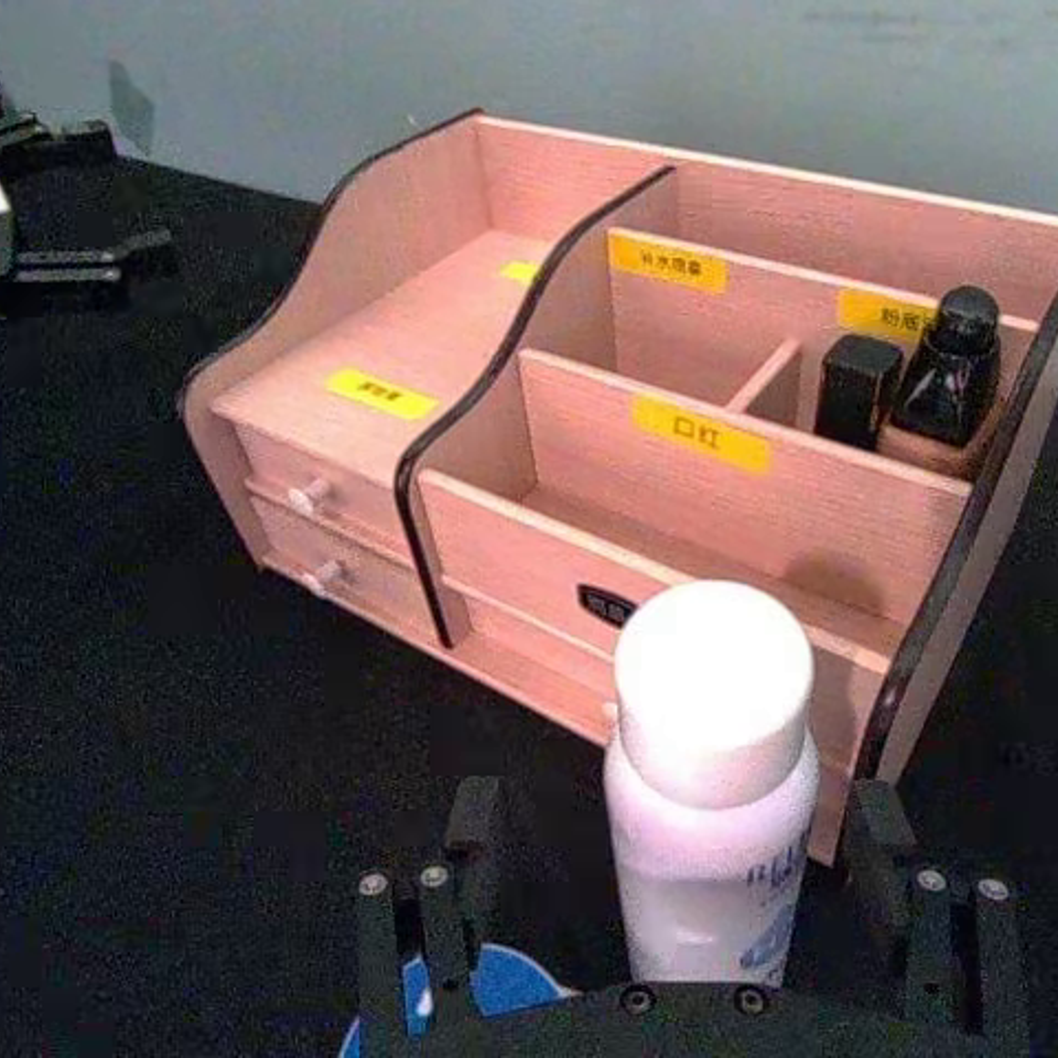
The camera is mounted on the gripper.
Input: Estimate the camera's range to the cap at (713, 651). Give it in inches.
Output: I'd estimate 6.0 in.
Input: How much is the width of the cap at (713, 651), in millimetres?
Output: About 32 mm across.
